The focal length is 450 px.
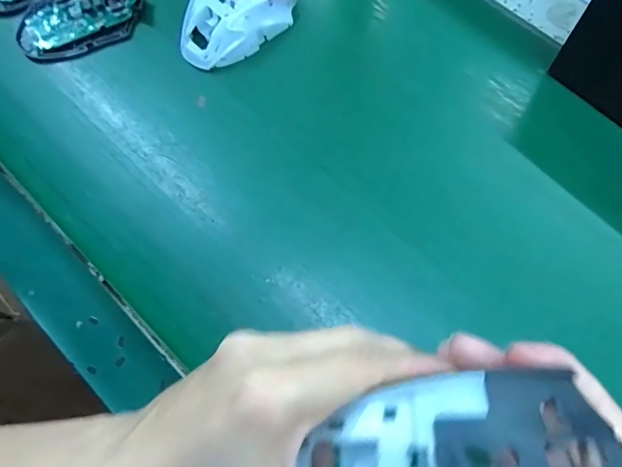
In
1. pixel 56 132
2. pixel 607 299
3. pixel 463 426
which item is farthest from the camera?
pixel 56 132

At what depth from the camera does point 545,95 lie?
0.38m

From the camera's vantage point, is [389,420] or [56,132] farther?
[56,132]

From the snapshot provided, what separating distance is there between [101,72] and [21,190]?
125 millimetres

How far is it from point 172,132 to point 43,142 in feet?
0.35

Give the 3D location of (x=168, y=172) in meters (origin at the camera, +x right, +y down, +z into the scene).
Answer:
(-0.113, -0.047, 0.369)

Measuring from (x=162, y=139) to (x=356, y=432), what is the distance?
1.013 ft

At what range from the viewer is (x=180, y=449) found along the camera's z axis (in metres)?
0.15

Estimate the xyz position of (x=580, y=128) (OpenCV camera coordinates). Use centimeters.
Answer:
(22.8, -8.8, 37.1)

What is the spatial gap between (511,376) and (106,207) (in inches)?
12.56

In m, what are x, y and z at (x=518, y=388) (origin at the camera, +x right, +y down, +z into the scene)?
(0.070, 0.052, 0.145)

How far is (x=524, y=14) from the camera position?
1.287ft

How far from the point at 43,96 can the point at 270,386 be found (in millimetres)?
369

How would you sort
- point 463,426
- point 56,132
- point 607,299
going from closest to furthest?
1. point 463,426
2. point 607,299
3. point 56,132

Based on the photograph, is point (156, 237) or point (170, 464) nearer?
point (170, 464)

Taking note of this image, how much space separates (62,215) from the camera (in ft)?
1.21

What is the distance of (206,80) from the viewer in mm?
398

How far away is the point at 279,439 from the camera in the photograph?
14.5 centimetres

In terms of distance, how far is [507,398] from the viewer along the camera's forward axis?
143mm

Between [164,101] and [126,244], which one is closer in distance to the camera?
[126,244]

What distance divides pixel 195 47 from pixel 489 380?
36.2 centimetres

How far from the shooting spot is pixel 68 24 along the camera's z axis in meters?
0.42

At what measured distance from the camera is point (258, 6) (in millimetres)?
388
